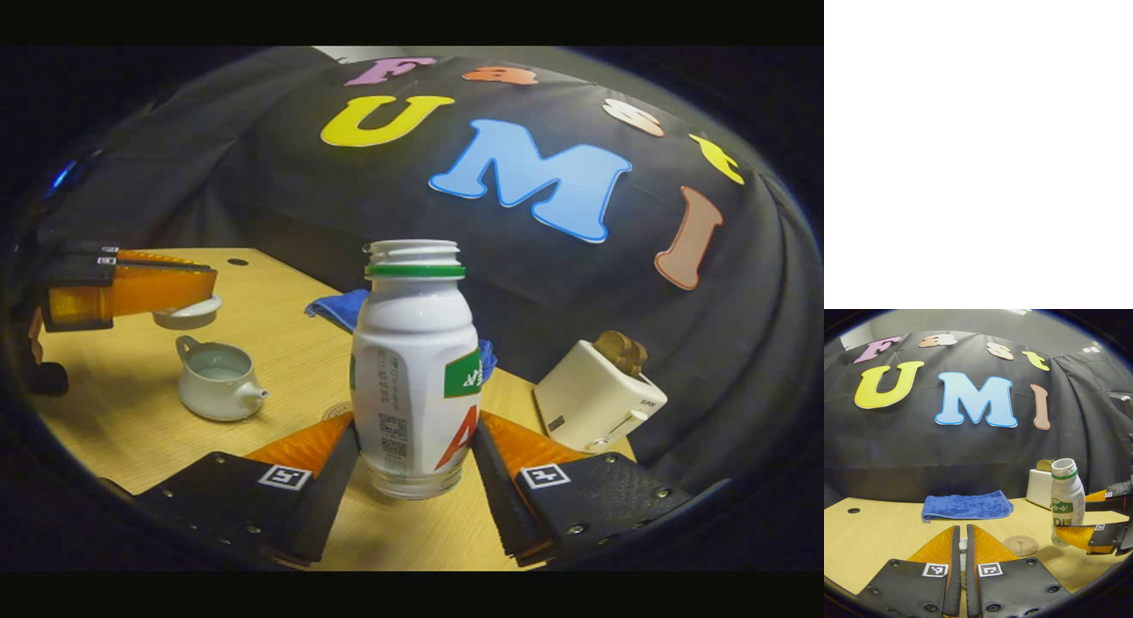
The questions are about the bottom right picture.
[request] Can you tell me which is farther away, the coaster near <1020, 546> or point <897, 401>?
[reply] The more distant is point <897, 401>.
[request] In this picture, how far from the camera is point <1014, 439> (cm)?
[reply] Close to 65 cm.
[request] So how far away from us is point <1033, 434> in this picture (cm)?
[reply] I'd estimate 68 cm.
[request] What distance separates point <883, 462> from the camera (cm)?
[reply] Depth: 49 cm.
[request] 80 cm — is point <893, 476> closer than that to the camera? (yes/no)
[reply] yes
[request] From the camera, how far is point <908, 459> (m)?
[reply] I'd estimate 0.52 m.
